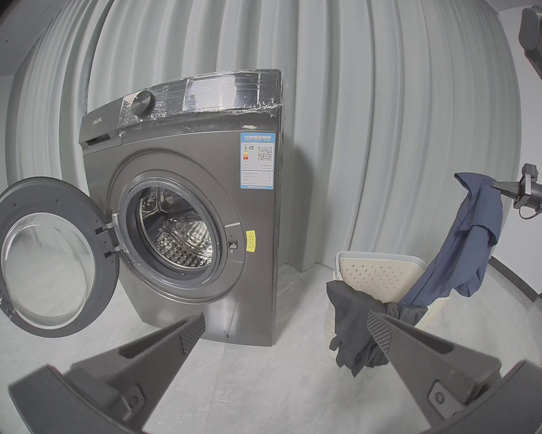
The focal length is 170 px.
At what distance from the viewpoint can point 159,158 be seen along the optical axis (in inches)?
13.82

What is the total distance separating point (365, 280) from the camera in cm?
60.8

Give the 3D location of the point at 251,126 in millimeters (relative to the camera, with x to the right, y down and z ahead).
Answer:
(-37, -171, 307)

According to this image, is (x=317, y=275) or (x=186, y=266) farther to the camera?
(x=317, y=275)

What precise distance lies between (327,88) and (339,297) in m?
0.856

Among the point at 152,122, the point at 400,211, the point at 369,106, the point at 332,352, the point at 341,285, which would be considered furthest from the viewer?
the point at 400,211

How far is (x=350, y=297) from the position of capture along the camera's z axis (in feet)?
1.267

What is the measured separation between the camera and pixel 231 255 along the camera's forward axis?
0.421 metres

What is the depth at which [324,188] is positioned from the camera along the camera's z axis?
89.1 cm

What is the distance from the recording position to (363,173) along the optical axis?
31.39 inches

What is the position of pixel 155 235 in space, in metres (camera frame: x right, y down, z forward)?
(-0.435, 0.065, 0.585)

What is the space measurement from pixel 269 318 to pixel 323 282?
534 millimetres

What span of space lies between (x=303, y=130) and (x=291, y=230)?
545 millimetres

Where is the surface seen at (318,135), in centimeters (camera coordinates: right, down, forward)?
(21.3, -37.8, 73.9)

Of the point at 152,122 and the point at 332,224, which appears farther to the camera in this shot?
the point at 332,224

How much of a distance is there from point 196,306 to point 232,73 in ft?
2.067

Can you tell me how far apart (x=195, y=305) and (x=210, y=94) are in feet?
1.876

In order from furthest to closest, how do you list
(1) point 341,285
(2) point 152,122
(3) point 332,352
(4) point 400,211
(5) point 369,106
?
(4) point 400,211 > (5) point 369,106 > (3) point 332,352 > (1) point 341,285 > (2) point 152,122

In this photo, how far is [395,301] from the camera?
1.935 feet

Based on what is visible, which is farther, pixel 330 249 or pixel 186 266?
pixel 330 249

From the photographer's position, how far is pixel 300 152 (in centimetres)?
83.2

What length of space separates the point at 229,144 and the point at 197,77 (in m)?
0.163

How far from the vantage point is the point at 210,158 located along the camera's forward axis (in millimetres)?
335
